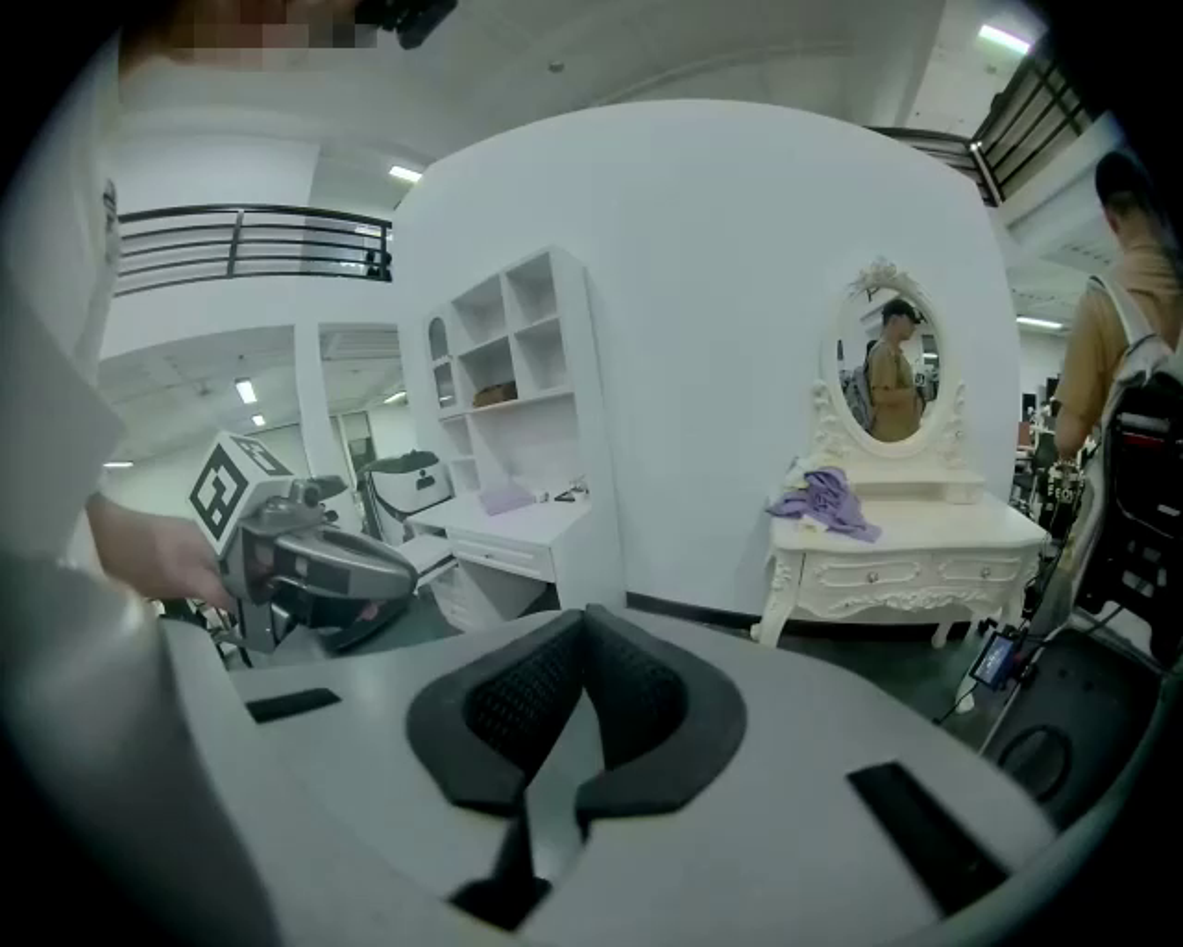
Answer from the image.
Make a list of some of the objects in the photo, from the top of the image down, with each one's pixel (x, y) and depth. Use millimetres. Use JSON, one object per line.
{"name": "white desk with shelves", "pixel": [512, 357], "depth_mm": 1236}
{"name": "brown basket", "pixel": [488, 396], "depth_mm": 1404}
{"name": "purple cloth", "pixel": [827, 496], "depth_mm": 683}
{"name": "purple cloth", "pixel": [498, 500], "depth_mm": 1348}

